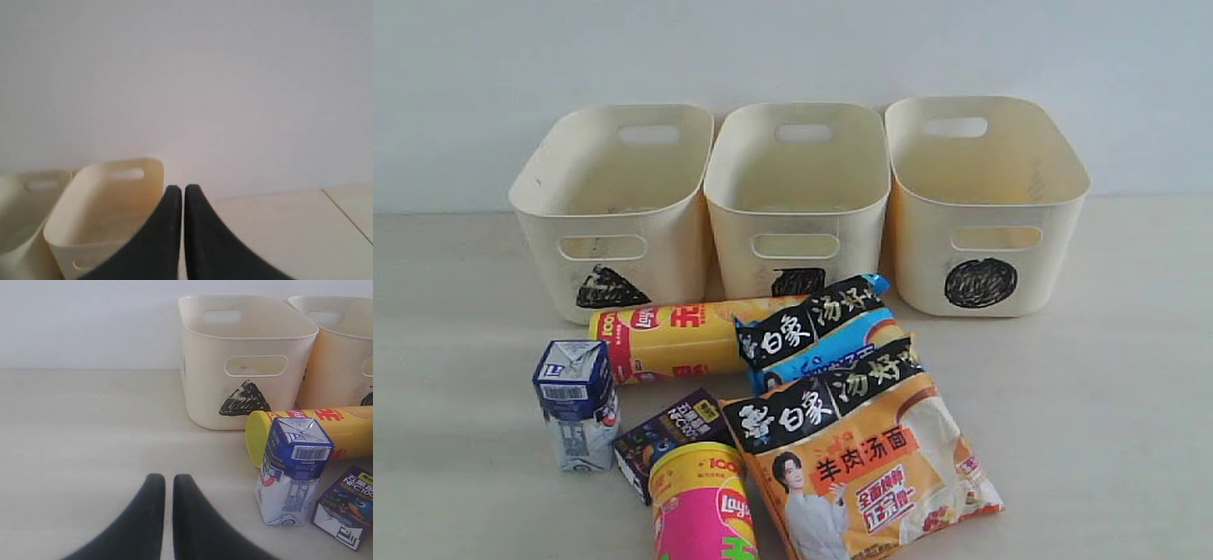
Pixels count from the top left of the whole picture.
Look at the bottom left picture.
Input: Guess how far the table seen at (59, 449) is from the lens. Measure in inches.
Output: Approx. 18.2 inches.
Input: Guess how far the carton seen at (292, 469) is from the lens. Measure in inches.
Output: Approx. 12.1 inches.
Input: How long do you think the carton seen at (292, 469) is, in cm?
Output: Approx. 11.5 centimetres.
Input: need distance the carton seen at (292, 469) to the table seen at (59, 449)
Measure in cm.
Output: Approx. 30.8 centimetres.
